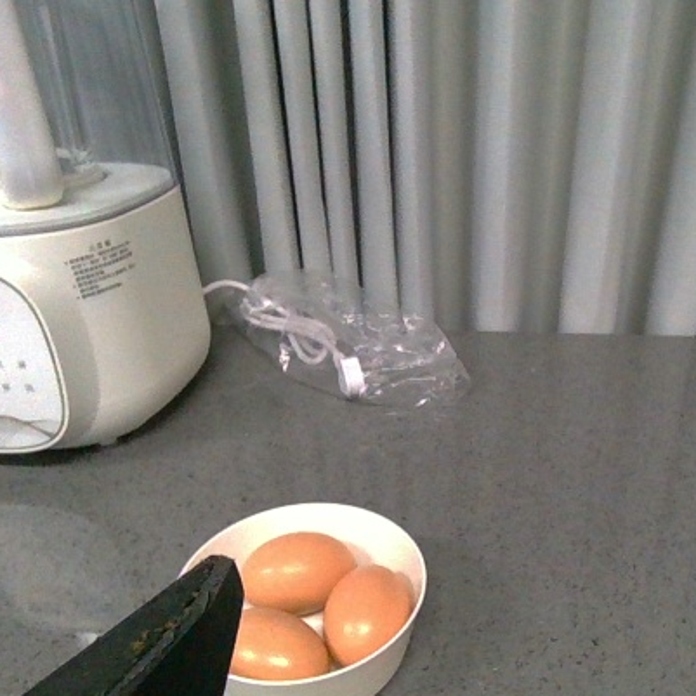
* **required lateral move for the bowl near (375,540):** left
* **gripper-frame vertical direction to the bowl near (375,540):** down
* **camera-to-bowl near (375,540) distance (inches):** 15
